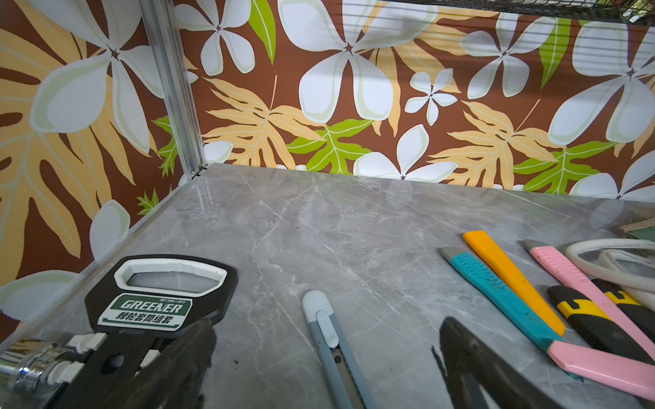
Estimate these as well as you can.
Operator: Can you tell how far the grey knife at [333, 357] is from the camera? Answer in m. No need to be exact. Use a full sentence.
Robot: In this image, the depth of the grey knife at [333, 357] is roughly 0.20 m.
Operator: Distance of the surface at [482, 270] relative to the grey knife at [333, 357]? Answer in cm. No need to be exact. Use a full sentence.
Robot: distance from the grey knife at [333, 357] to the surface at [482, 270] is roughly 21 cm
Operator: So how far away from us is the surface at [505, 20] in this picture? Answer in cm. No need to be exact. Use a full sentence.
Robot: Seen from the camera, the surface at [505, 20] lies at a depth of 38 cm.
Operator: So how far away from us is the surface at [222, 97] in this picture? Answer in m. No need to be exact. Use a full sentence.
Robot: The depth of the surface at [222, 97] is 0.46 m.
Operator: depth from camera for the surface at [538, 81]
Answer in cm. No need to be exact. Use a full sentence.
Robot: The distance between the lens and the surface at [538, 81] is 42 cm.
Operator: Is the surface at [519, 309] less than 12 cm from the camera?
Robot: No
